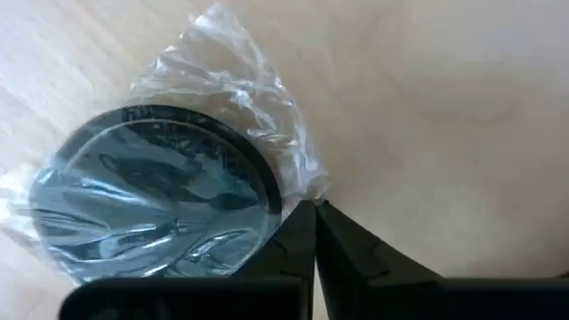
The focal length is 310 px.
Which is more close to camera, the dark grey round disc @ x=155, y=211 or the point at x=340, y=280?
It's the point at x=340, y=280.
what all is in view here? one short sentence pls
A dark round disc in clear plastic wrap on a pale tan surface, with the black gripper at the bottom edge.
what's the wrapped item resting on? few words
on a pale tan surface
Find the distance between the point at x=156, y=130 and the camera. (Unit: meters)
It's about 0.101 metres away.
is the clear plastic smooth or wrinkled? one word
wrinkled
